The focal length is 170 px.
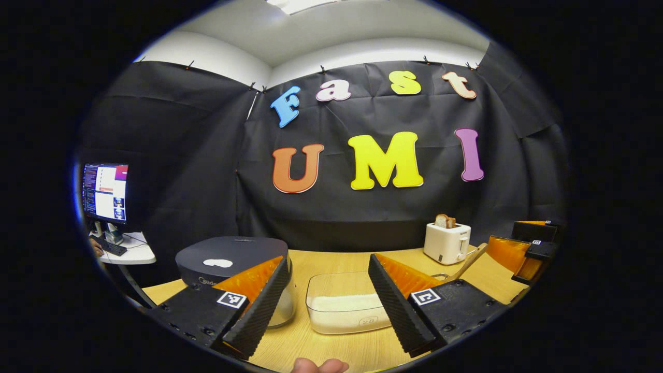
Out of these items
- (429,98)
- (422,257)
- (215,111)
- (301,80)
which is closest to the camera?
(422,257)

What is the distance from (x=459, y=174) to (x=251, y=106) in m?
1.493

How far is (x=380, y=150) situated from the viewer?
2.347 ft

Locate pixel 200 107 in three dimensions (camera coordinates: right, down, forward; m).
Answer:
(-0.846, -0.603, 0.721)

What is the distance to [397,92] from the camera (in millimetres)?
707

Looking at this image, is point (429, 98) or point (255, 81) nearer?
point (429, 98)

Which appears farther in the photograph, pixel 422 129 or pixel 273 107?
pixel 273 107

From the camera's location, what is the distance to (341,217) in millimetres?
742

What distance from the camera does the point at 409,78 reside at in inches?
26.89

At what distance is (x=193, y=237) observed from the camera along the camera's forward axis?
689 mm

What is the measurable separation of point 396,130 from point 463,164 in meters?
0.370

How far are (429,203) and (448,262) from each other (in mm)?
306

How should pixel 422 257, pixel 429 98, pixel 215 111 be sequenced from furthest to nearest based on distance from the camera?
pixel 215 111
pixel 429 98
pixel 422 257

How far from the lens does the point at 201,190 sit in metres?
0.773

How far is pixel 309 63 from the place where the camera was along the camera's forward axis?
3.704ft

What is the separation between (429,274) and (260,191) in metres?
0.933

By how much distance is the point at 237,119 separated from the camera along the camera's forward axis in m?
0.995

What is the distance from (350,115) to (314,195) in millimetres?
512

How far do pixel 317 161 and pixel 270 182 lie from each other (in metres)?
0.305

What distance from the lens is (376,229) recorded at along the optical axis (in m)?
0.697

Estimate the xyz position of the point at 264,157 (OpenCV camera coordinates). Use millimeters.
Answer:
(-401, -215, 969)

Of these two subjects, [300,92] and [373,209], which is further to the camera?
[300,92]

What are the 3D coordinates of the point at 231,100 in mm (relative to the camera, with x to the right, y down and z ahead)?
(-730, -744, 925)
